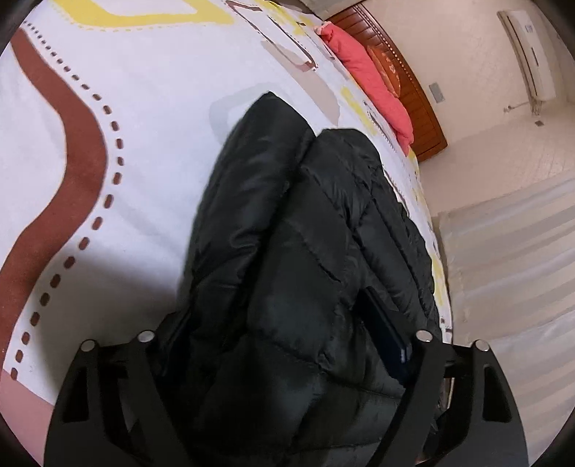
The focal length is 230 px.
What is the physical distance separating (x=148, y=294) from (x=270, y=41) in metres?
0.421

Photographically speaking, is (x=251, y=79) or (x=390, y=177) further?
(x=390, y=177)

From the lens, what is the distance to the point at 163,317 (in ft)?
0.303

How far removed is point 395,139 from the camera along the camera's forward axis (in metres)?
1.006

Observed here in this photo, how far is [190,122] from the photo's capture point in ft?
0.435

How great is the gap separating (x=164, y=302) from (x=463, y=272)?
1177 millimetres

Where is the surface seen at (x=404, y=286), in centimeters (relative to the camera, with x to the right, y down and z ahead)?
(8.3, 3.8, 14.3)

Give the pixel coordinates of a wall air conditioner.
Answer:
[528, 48]

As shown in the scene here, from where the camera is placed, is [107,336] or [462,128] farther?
[462,128]

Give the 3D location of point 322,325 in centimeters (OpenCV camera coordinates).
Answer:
(1.3, 3.4, 7.9)

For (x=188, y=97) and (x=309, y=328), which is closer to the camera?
(x=309, y=328)

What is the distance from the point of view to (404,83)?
120.5cm

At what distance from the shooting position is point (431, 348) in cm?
5.9

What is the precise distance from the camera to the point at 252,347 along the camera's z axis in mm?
61

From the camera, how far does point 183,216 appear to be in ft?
0.381

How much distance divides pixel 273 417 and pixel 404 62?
6.051ft

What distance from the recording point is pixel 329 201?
10.6cm
